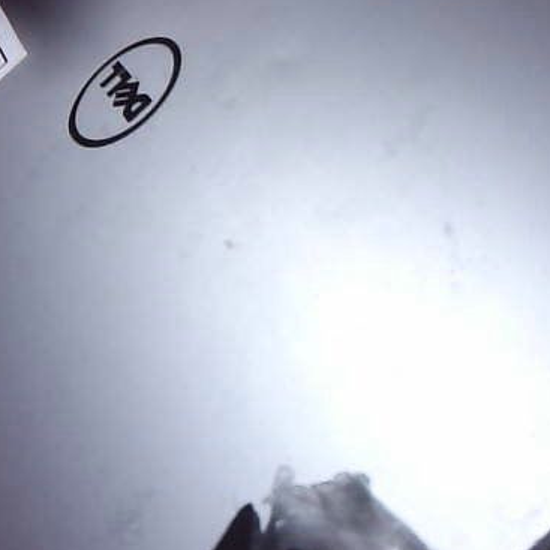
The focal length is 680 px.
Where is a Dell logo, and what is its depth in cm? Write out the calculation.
Pixel: (134, 80)
Edge pixels: (74, 138), (176, 45)
Size in the image = √((176 - 74)² + (138 - 45)²) = 138 px
Actual size ≈ 4.4 cm
Depth = focal length · actual size / size in the image = 680 · 4.4 / 138 = 21.7 cm
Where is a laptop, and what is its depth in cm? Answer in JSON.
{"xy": [397, 185], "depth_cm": 15.0}
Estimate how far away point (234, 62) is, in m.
0.200
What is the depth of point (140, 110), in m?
0.210
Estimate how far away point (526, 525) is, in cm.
10.8
